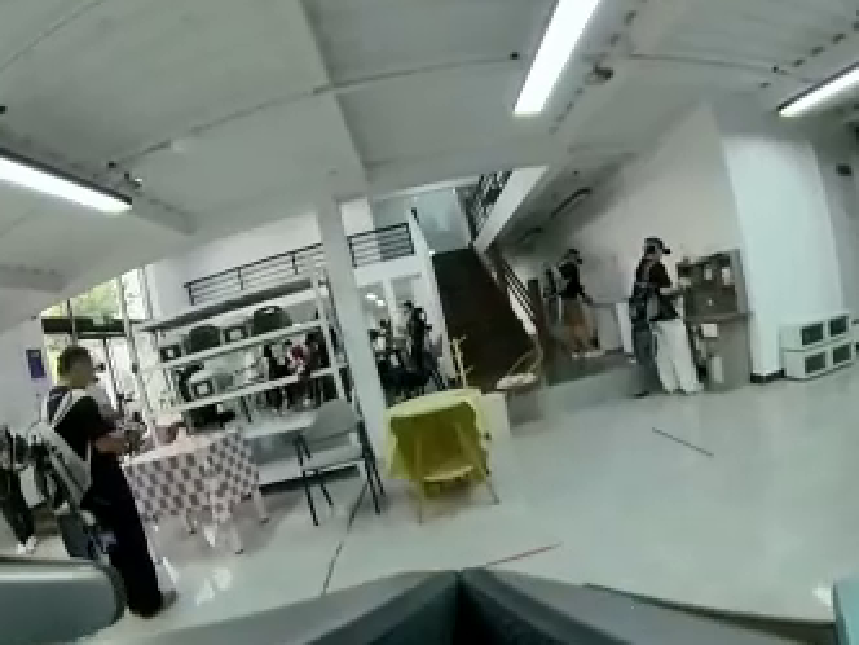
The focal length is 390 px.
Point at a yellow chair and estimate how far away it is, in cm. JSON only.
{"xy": [441, 444], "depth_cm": 247.2}
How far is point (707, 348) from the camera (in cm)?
347.0
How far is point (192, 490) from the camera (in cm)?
223.4
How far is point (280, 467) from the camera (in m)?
3.447
